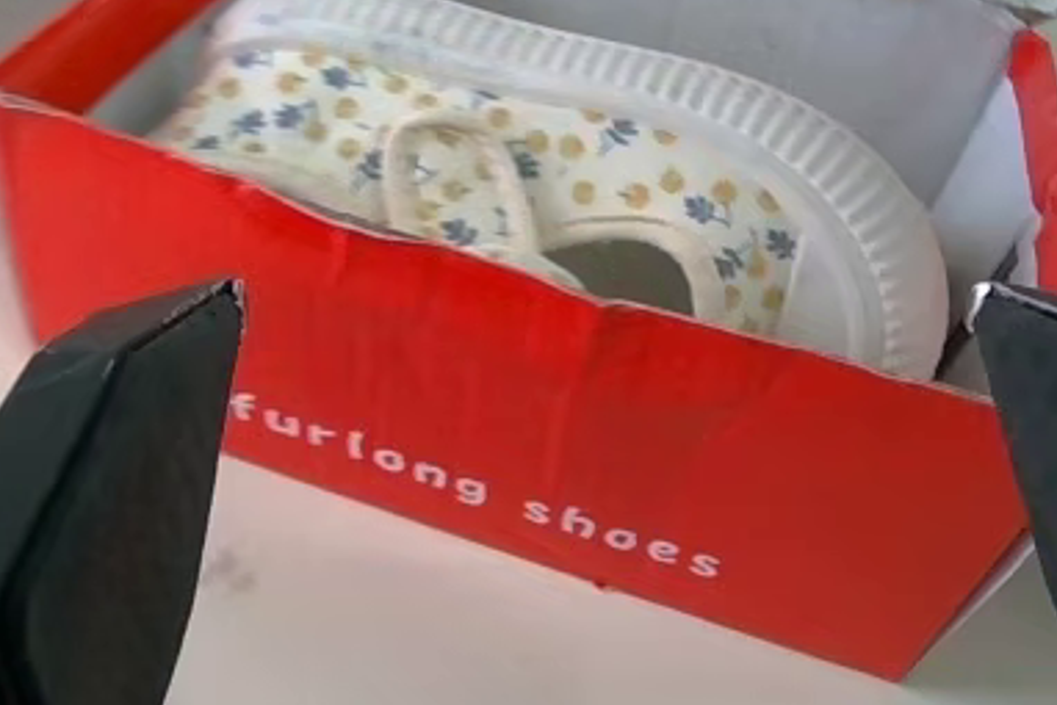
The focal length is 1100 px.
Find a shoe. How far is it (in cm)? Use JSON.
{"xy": [621, 172], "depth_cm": 21.4}
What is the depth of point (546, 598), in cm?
21.7
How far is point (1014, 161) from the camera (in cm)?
24.9
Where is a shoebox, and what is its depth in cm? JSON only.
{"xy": [817, 504], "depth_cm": 18.7}
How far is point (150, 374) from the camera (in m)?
0.08
